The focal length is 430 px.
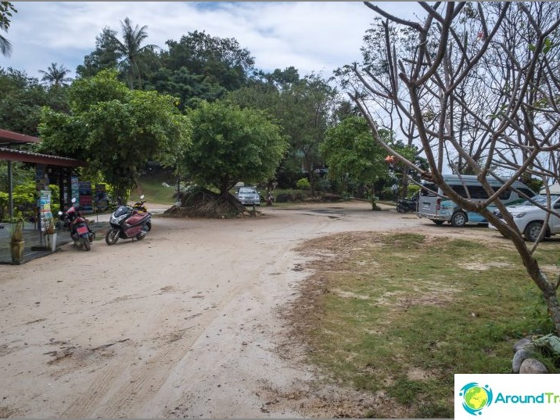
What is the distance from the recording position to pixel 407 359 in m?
3.95

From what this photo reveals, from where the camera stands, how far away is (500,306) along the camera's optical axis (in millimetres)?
5638

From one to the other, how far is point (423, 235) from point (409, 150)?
10134mm

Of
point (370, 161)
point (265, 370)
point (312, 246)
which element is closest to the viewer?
point (265, 370)

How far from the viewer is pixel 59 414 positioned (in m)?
3.18

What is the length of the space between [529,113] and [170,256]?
7.95m

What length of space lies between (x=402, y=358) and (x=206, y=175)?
17.0 m

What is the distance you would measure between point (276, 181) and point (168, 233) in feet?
83.6

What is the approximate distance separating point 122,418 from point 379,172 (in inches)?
953

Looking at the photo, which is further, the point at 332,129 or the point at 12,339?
the point at 332,129

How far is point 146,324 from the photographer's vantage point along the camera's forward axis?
5.22 meters

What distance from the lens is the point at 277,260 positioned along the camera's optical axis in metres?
9.54

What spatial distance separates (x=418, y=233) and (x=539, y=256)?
4.05 m

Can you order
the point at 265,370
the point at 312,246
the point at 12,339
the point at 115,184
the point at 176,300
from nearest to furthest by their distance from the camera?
the point at 265,370 < the point at 12,339 < the point at 176,300 < the point at 312,246 < the point at 115,184

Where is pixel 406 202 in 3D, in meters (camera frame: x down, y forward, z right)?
(-0.46, 25.09, 7.46)

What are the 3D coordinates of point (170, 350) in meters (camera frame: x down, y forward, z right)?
(1.43, 4.34, -1.11)

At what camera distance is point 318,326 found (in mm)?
4934

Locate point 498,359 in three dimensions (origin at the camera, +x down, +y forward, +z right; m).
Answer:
(1.35, 3.83, 1.97)

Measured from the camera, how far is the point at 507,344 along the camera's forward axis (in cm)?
419

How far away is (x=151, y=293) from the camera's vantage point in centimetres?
670

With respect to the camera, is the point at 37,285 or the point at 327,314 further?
the point at 37,285

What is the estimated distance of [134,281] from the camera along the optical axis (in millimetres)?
7535

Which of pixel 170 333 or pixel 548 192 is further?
pixel 170 333
